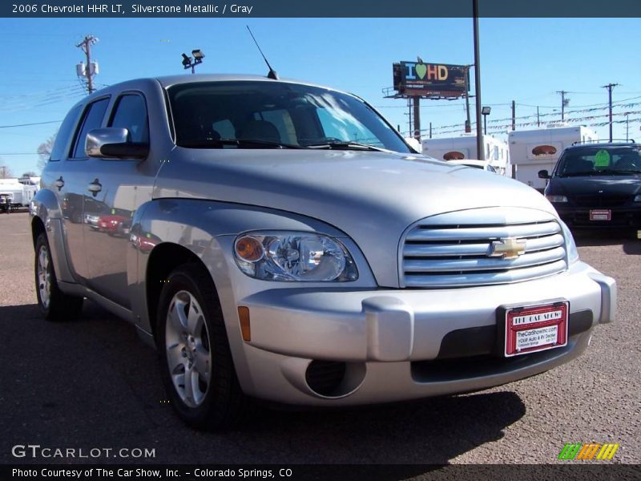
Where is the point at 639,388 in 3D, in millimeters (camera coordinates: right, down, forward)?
(1735, 803, 3617)

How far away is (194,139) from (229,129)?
0.22 meters

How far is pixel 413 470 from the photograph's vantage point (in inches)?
104

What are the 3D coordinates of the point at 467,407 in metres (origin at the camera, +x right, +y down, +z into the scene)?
(0.74, 0.84, 3.36)

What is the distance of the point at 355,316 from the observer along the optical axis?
8.05 ft

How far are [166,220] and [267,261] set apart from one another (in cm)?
76

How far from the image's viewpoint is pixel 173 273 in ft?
10.2

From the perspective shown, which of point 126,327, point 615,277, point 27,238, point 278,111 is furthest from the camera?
point 27,238

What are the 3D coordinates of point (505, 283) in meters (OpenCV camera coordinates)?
(0.78, 0.18, 2.81)

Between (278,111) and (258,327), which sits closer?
(258,327)

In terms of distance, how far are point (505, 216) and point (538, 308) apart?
16.5 inches

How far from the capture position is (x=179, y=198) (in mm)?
3246

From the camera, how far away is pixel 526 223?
298 centimetres

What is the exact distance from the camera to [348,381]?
2604 millimetres

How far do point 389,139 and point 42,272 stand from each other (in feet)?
10.4

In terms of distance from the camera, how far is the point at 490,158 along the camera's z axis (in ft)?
91.1

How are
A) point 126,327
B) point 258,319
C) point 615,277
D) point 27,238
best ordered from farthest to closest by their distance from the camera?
point 27,238 > point 615,277 > point 126,327 > point 258,319

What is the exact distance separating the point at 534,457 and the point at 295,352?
3.71 feet

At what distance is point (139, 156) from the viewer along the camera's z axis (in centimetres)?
364

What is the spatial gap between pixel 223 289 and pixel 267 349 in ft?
1.06

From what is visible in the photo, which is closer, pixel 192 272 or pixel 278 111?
pixel 192 272

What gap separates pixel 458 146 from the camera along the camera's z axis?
2500 cm

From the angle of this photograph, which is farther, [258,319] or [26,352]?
[26,352]
